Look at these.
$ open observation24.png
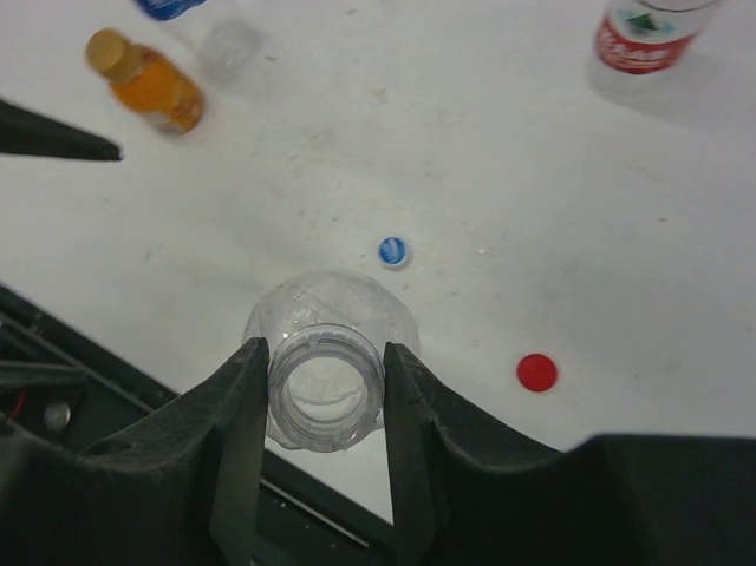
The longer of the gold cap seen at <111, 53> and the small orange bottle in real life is the small orange bottle.
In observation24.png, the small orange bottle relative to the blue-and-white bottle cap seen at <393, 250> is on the left.
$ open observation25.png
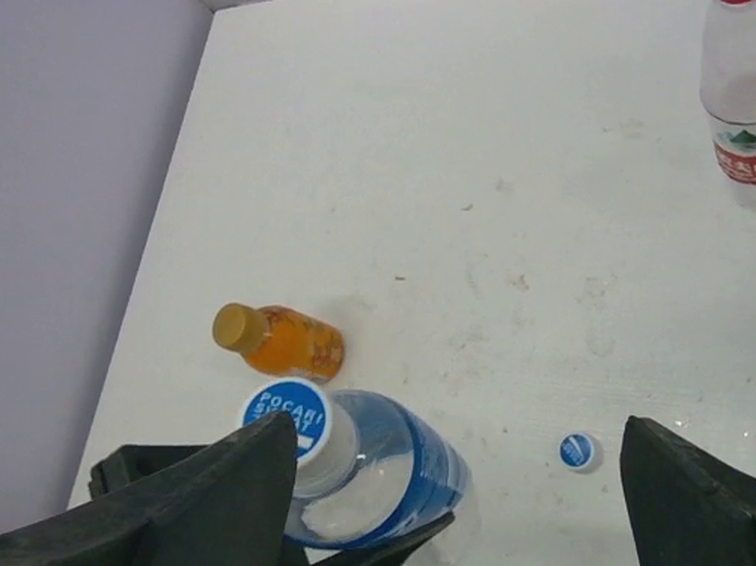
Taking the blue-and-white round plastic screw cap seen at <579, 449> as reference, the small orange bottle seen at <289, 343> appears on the left side in the photo.
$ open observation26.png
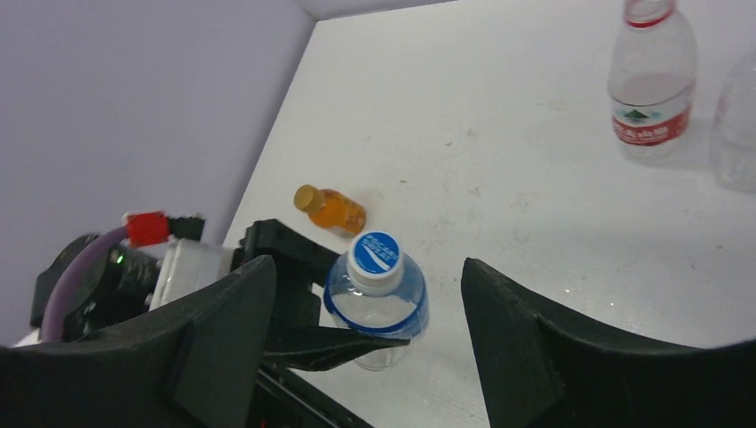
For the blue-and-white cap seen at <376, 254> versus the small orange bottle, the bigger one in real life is the small orange bottle.
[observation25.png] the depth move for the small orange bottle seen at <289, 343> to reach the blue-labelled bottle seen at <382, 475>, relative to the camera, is closer
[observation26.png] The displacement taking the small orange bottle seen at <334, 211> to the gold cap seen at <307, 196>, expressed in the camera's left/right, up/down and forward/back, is 0.04 m to the left, 0.02 m up and 0.02 m back.
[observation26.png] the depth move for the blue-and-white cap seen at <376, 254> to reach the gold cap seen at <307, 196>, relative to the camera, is farther
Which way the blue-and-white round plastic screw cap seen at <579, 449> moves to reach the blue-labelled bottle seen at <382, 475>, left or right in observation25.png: left.
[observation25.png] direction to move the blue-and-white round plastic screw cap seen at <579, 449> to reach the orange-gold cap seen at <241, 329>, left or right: left
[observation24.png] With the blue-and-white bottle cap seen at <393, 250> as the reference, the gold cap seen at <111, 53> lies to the left in the picture.
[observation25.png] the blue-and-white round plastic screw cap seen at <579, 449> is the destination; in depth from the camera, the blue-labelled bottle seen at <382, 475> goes farther
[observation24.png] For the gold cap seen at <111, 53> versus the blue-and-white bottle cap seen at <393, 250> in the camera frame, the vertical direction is up.
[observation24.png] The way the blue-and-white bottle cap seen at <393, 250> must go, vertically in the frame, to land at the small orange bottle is up.
